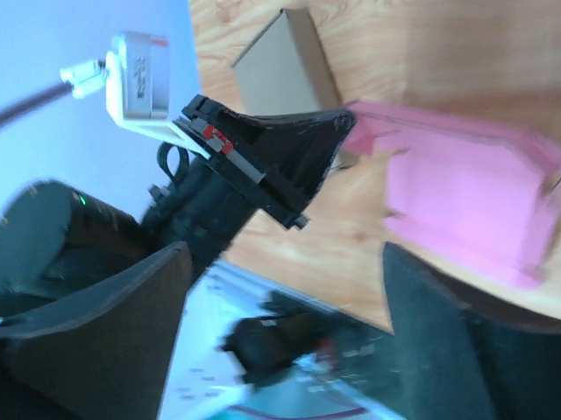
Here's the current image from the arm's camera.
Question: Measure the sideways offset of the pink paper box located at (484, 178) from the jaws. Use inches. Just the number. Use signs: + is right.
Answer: 7.1

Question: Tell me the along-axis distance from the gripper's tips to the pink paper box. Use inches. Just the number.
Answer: 5.8

